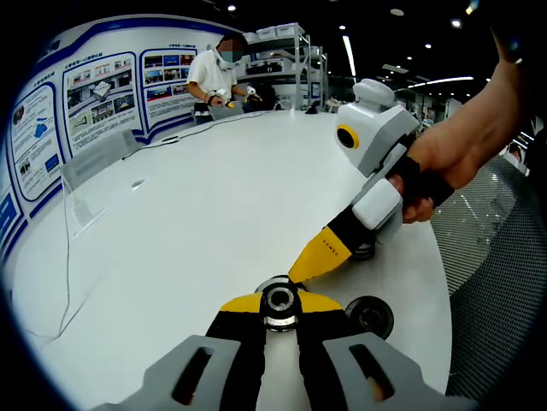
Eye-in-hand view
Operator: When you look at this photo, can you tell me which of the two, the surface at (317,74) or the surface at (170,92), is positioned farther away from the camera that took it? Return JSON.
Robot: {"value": "surface at (317,74)"}
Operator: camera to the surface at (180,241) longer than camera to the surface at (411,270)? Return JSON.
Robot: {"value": true}
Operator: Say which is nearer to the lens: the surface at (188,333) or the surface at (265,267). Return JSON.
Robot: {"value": "surface at (188,333)"}
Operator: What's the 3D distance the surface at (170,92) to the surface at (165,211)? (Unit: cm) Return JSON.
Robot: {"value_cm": 242.0}
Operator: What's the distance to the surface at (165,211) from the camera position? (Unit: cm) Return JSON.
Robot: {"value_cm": 25.0}
